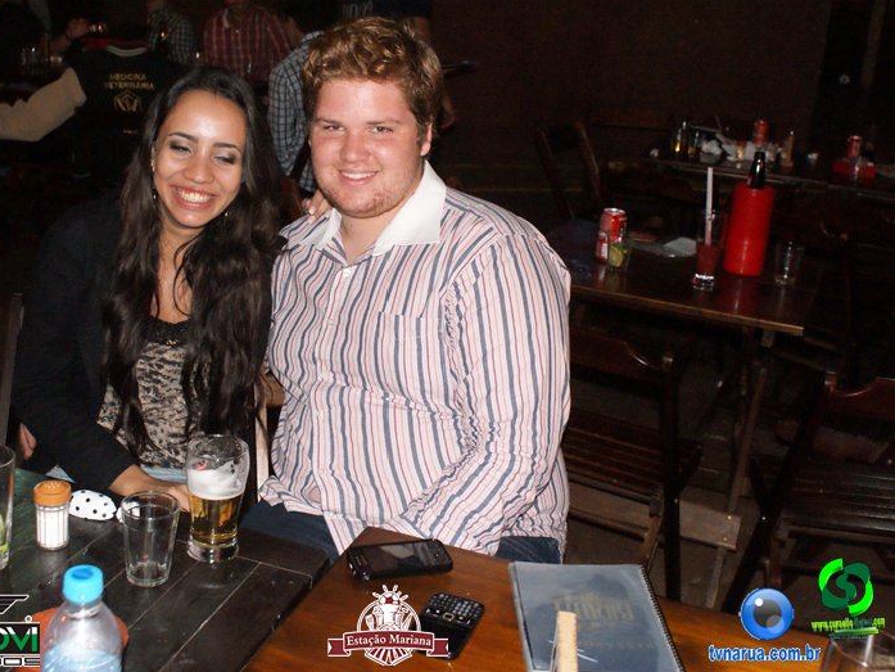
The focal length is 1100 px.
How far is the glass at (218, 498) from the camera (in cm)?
129.7
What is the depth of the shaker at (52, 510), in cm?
128.8
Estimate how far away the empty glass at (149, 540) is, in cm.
123.6
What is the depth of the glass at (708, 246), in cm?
273.9
